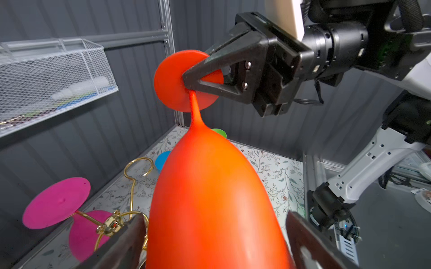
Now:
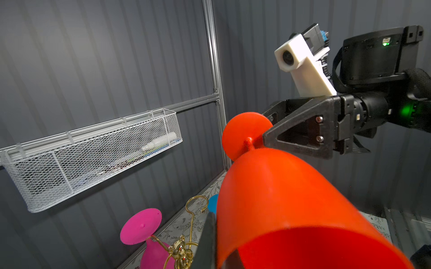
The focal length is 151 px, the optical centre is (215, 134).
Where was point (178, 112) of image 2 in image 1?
[108, 48]
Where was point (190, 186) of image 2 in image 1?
[136, 143]
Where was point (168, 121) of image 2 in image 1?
[92, 60]
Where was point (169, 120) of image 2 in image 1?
[94, 58]
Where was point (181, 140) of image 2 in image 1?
[116, 88]
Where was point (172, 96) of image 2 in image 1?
[96, 21]
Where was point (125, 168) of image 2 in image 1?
[22, 125]
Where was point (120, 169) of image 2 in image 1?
[13, 126]
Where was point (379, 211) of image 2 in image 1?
[299, 156]
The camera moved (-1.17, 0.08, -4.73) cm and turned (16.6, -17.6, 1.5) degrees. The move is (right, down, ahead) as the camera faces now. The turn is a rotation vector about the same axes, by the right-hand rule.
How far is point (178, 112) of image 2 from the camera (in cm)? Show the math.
Match in image 1: (108, 48)
Lens distortion: small, but non-square pixels can throw off triangulation
Depth by eye ~ 69.7 cm
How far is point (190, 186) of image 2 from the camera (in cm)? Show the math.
Match in image 1: (136, 143)
Lens distortion: small
Corrected for the turn = (136, 143) rotated by (-16.6, 17.6, -1.5) degrees = (187, 187)
Parallax in x = 187 - 190 = -3 px, too small to triangulate
Depth by eye ~ 80.7 cm
